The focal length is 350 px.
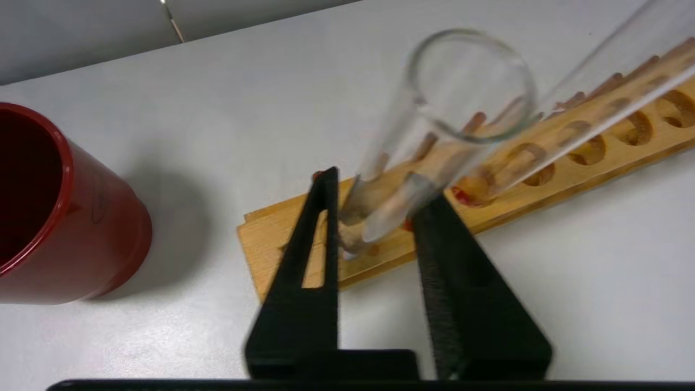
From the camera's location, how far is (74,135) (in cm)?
24.1

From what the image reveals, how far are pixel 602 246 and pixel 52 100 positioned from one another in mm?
402

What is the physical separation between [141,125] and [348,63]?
16.0cm

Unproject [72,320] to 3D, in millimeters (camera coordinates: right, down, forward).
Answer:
(-158, 74, 202)

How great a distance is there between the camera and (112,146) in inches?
9.45

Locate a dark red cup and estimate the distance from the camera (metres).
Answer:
(65, 217), 0.144 metres

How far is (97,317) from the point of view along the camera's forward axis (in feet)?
0.667

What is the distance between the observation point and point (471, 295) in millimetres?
78

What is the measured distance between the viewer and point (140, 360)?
0.648 feet

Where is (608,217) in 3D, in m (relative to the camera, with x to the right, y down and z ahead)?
(0.188, 0.017, 0.246)

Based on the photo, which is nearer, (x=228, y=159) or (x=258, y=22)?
(x=228, y=159)

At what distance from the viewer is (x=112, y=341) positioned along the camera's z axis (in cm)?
20.0

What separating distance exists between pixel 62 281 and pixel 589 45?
406mm

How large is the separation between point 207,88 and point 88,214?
0.135 m

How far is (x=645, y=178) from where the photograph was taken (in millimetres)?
259

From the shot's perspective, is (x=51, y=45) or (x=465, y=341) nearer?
(x=465, y=341)

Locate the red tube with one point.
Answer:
(597, 82)

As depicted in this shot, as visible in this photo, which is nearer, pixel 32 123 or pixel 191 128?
pixel 32 123

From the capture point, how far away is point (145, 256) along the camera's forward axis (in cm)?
21.6
